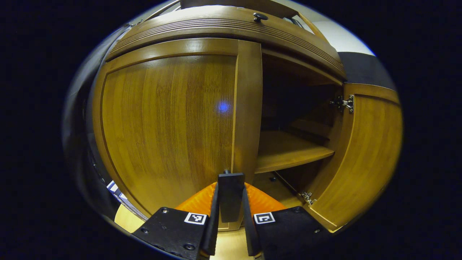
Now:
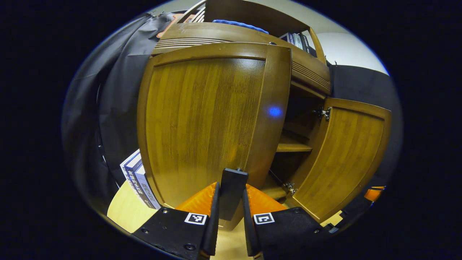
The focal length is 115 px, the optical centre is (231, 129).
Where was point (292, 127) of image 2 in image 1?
[306, 125]
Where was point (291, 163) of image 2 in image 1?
[308, 170]
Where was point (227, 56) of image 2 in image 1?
moved
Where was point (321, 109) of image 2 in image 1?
[341, 99]
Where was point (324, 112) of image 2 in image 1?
[345, 102]
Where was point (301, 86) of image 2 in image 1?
[312, 67]
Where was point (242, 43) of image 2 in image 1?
moved
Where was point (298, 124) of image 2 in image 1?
[312, 121]
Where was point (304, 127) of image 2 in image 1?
[320, 124]
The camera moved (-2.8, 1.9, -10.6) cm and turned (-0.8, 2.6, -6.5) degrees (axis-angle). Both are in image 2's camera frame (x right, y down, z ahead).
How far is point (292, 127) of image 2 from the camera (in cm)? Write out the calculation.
Same point in image 1: (306, 125)
Lens distortion: too large to triangulate
Depth ≈ 46.0 cm
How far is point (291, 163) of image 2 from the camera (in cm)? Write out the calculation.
Same point in image 1: (308, 170)
Lens distortion: too large to triangulate
Depth ≈ 44.2 cm
